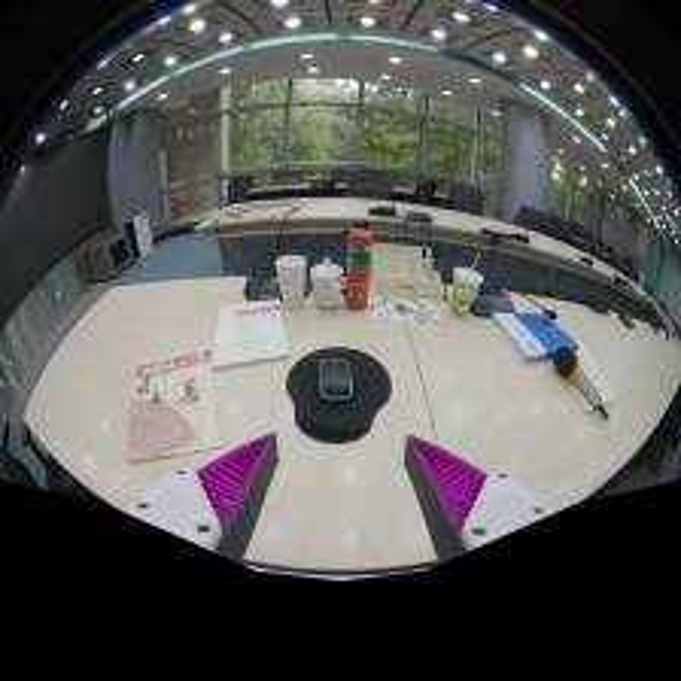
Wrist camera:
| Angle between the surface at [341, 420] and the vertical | 87 deg |
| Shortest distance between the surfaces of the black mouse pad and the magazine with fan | 5.7 inches |
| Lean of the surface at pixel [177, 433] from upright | 89 deg |
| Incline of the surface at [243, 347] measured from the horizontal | 2 deg |
